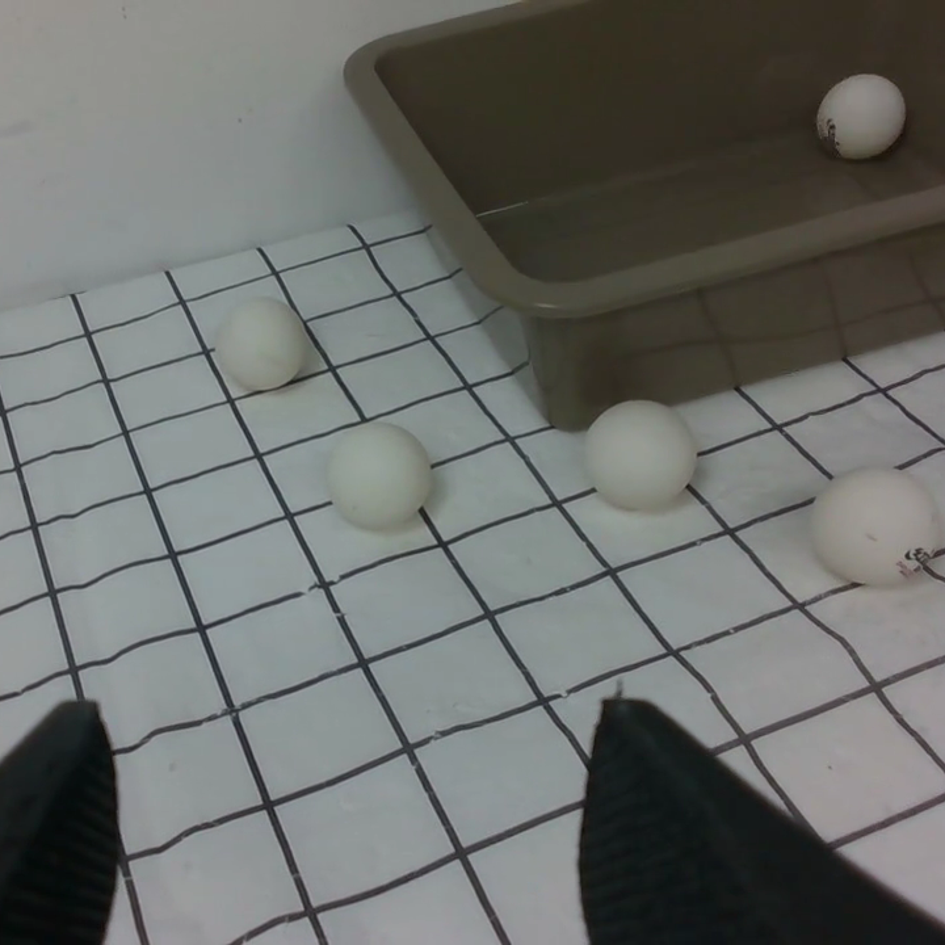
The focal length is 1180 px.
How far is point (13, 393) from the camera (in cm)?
53.7
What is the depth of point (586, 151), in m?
0.596
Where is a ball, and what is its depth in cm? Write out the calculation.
Position in the image: (641, 448)
Edges: (584, 455), (696, 455)
Size in the image = 696 - 584 = 112 px
Physical size ≈ 4.0 cm
Distance = focal length × physical size / size in the image = 1180 × 4.0 / 112 = 42.1 cm
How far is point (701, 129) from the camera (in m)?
0.609
